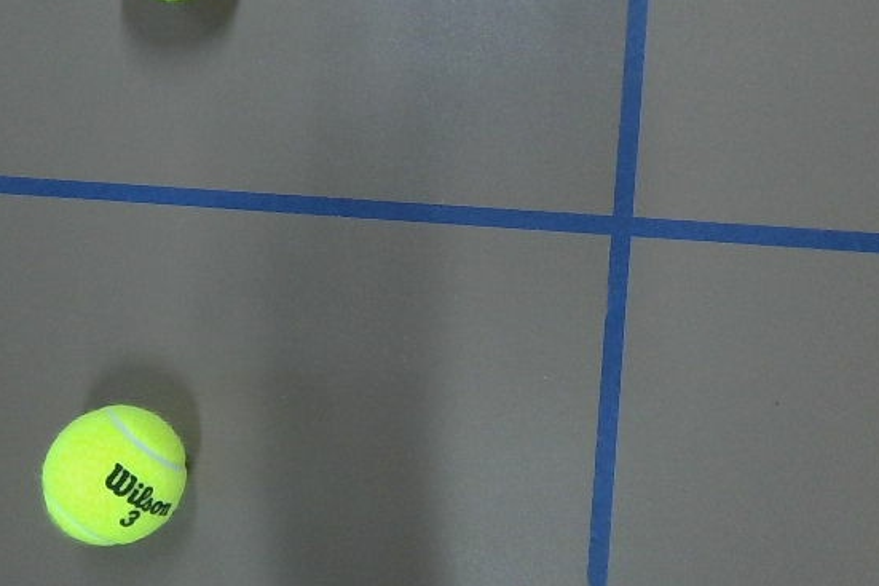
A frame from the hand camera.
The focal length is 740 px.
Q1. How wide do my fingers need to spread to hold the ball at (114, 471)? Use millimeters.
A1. About 67 millimeters, judging by the image.

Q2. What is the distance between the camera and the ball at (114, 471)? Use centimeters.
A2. Its depth is about 34.5 centimeters.

